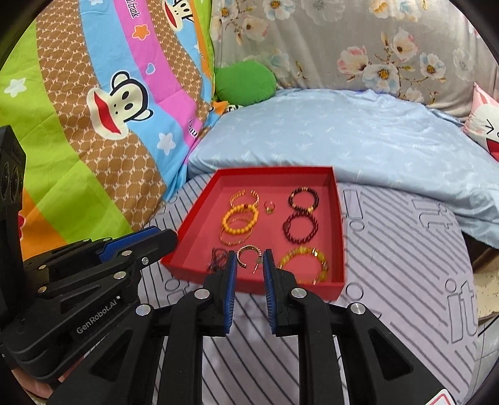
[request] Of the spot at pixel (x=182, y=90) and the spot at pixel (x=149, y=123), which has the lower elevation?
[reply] The spot at pixel (x=149, y=123)
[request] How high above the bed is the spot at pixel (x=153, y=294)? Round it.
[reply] 0 centimeters
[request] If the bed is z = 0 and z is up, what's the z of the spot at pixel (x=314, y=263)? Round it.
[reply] 0 centimeters
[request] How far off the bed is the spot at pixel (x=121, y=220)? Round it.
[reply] 5 centimeters
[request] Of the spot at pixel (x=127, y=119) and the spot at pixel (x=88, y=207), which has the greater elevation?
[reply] The spot at pixel (x=127, y=119)
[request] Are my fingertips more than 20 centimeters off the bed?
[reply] No
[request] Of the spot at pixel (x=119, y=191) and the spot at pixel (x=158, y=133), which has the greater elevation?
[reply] The spot at pixel (x=158, y=133)
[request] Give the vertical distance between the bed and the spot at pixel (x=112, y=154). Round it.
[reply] 17 centimeters
